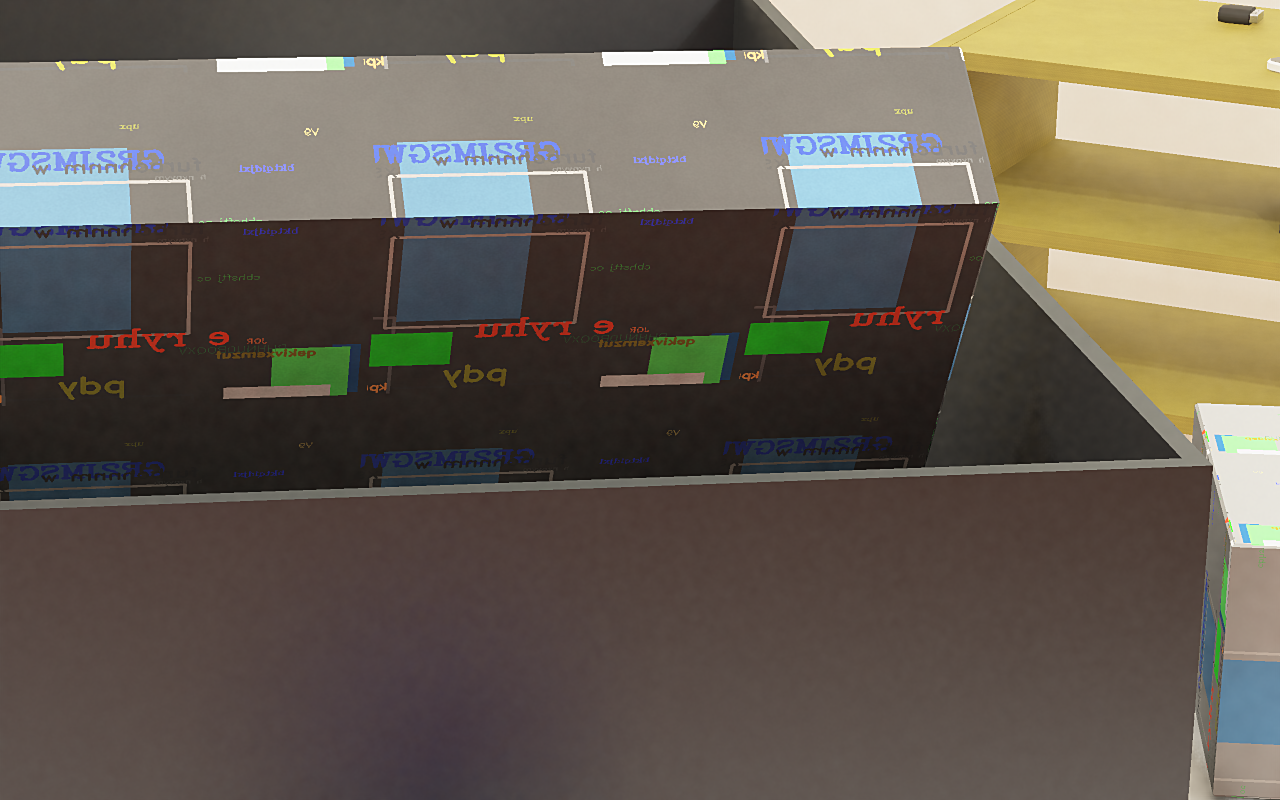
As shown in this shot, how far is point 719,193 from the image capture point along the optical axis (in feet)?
3.169

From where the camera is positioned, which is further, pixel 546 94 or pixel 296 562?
pixel 546 94

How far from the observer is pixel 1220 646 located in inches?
39.77

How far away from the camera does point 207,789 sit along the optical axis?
89.7 centimetres

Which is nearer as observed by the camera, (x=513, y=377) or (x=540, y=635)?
(x=540, y=635)

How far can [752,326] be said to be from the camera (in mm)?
1003

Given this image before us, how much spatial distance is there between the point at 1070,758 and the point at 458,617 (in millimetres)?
164

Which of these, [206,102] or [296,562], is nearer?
[296,562]

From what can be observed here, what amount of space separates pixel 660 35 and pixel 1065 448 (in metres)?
0.489

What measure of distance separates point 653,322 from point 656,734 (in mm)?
134

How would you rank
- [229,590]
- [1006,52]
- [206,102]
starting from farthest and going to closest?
[1006,52], [206,102], [229,590]

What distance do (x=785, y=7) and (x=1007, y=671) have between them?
3042 mm

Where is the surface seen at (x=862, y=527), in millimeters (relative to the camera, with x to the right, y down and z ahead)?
(55, 32, 905)

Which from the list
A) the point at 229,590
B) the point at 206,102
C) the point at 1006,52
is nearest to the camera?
the point at 229,590

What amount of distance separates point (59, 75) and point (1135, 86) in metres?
1.926

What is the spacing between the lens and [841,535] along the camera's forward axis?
0.904 meters

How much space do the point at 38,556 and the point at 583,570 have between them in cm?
13.2

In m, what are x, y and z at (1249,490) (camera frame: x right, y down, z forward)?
(0.172, 0.026, 1.033)

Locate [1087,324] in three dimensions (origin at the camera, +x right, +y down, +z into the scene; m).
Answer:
(0.379, -0.064, 3.099)

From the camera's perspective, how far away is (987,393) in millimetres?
1104

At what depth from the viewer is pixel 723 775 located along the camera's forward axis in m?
0.919

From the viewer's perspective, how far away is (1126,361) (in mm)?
3002

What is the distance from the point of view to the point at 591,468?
41.15 inches
